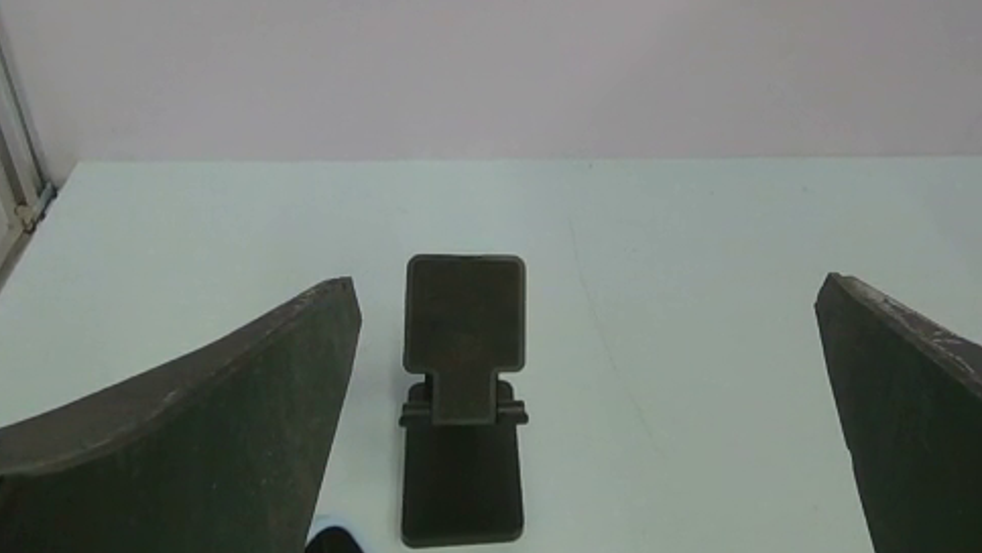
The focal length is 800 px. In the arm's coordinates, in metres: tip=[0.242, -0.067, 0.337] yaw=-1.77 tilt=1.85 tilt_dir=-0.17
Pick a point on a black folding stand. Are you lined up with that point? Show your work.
Black folding stand: at (462, 493)
Going straight down, the gripper lands: below the image
Error right in the image ≈ -0.044 m
Error up in the image ≈ 0.168 m
Image right, in the arm's axes = (cos(yaw), sin(yaw)) = (cos(-1.77), sin(-1.77)) = (-0.198, -0.980)
Image up, in the arm's axes = (-sin(yaw), cos(yaw)) = (0.980, -0.198)
Move = error right · image right + error up · image up = -0.044 · (-0.198, -0.980) + 0.168 · (0.980, -0.198) = (0.173, 0.010) m
New position = tip + move = (0.242, -0.067) + (0.173, 0.010) = (0.415, -0.057) m
Length of the move = √(0.173² + 0.010²) = 0.173 m
Lined up (within 0.02 m)? 0.173 ≥ 0.02, so no
